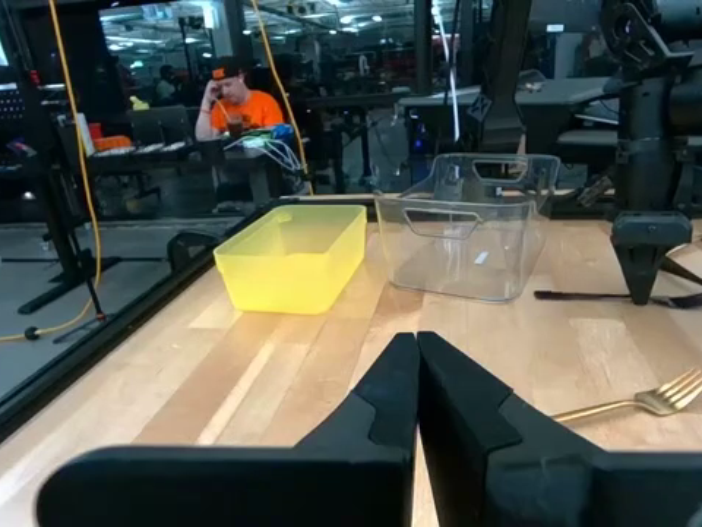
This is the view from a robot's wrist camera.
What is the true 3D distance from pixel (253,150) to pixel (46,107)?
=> 91cm
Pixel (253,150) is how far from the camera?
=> 216cm
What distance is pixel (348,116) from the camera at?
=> 313cm
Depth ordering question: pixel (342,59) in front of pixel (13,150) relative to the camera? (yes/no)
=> no
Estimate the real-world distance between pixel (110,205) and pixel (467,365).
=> 403cm
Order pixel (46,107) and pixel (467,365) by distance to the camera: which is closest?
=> pixel (467,365)
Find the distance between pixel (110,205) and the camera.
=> 365cm
